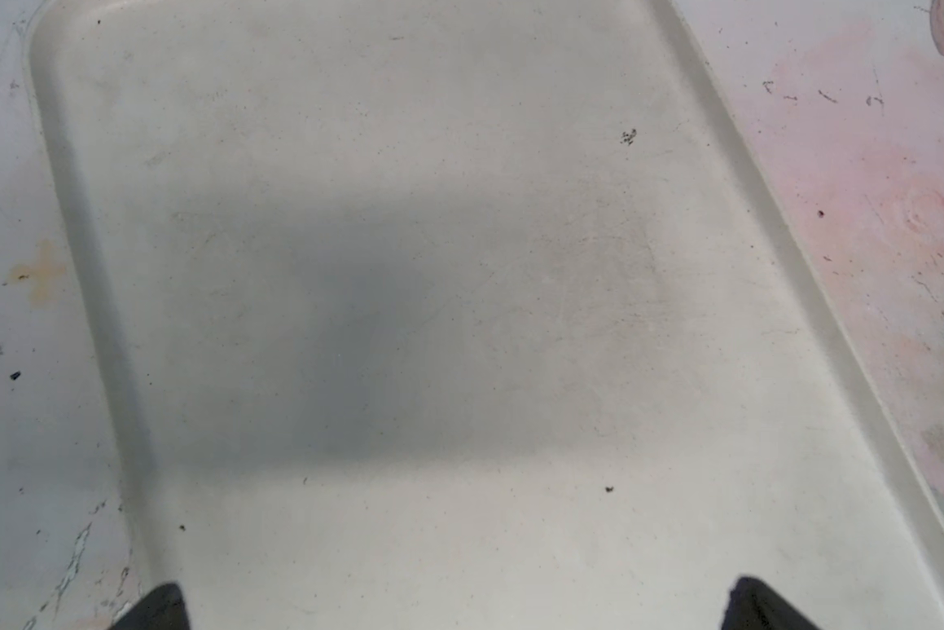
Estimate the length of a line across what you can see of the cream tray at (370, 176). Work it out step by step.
Actual size: about 27.6 cm
Opposite edges: (119, 448), (820, 289)
Apparent size = sqrt((820 - 119)^2 + (448 - 289)^2) = 719 px
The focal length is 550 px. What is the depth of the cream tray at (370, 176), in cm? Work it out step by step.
Distance from the camera = focal length * actual size / apparent size = 550 * 27.6 / 719 = 21.1 cm
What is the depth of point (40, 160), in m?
0.21
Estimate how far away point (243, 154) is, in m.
0.22
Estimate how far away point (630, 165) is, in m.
0.24
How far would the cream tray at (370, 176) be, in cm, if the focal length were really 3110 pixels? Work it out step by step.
Distance from the camera = focal length * actual size / apparent size = 3110 * 27.6 / 719 = 119.4 cm
